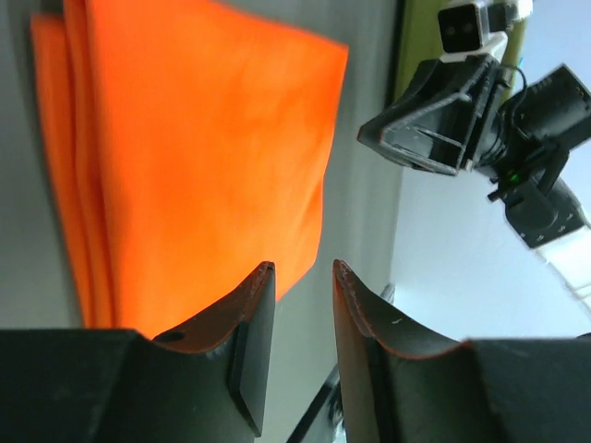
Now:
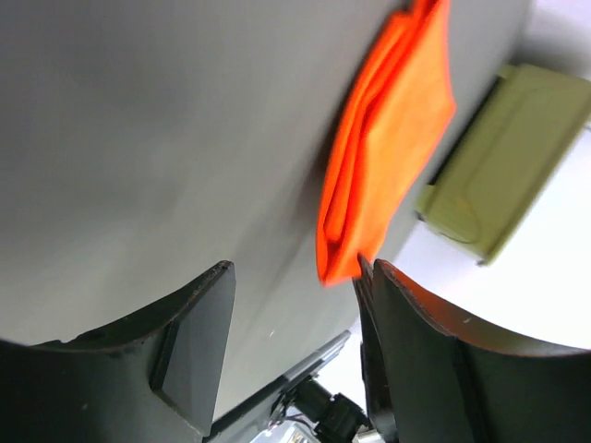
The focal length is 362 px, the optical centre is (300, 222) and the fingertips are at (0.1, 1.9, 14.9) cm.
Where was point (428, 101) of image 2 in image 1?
[257, 86]
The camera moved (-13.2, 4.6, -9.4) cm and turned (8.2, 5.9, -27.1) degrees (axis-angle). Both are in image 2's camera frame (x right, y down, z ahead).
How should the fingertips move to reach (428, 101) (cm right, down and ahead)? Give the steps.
In image 1: (257, 86)
Lens distortion: small
With the camera's turn undone = (257, 86) rotated by (-8.2, -5.9, 27.1) degrees = (276, 127)
Parallax in x = 276 - 428 = -152 px
Pixels from centre = 276 - 300 = -24 px
Depth = (focal length * move right - pixels from centre * move ahead) / parallax = (362 * (-13.2) - (-24) * (-9.4)) / (-152) = (-4778.4 - 225.6) / (-152) = -5004 / (-152) = 32.9 cm
Right of the camera = (x - centre x) * depth / focal length = (428 - 300) * 32.9 / 362 = 11.6 cm
Down from the camera = (y - centre y) * depth / focal length = (101 - 222) * 32.9 / 362 = -11.0 cm
From the fingertips = (right, down, depth) - fingertips = (11.6, -11.0, 32.9) - (0.1, 1.9, 14.9) = (11.5, -12.9, 18.0) cm
Between the fingers? no
